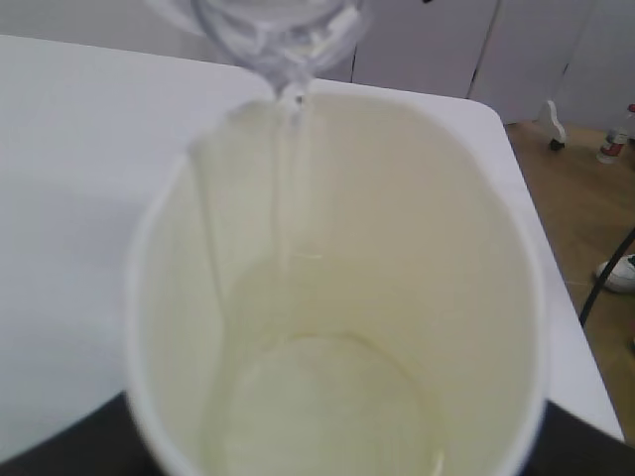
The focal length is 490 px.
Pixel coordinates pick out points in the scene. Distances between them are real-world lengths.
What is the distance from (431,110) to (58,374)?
0.35m

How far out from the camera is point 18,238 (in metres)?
0.27

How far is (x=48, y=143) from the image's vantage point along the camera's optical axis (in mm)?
341

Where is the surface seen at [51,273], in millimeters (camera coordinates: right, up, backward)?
(-138, -27, -254)

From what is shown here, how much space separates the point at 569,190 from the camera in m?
1.47

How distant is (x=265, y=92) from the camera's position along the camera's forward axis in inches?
17.04

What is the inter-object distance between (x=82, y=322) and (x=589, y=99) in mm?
1765

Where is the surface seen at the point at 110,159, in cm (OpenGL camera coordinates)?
(-14.1, 4.3, -33.4)

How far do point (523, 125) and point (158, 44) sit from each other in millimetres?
1241

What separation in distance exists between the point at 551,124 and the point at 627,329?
2.473 feet

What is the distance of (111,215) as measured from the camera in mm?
292

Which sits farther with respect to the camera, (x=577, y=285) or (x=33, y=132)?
(x=577, y=285)

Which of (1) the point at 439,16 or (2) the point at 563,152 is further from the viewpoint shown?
(2) the point at 563,152

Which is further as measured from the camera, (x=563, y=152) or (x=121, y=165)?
(x=563, y=152)

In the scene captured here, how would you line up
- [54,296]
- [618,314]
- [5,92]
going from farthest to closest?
1. [618,314]
2. [5,92]
3. [54,296]

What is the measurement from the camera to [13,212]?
11.21 inches

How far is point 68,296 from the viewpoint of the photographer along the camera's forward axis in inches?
9.62

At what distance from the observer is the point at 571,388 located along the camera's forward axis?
232mm

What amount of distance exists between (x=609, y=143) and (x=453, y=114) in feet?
4.74

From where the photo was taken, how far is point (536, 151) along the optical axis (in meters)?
1.62

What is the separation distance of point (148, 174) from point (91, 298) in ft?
0.35

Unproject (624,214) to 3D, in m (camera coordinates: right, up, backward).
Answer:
(0.877, 0.020, -1.408)

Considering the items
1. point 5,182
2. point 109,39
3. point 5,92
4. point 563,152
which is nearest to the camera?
point 5,182
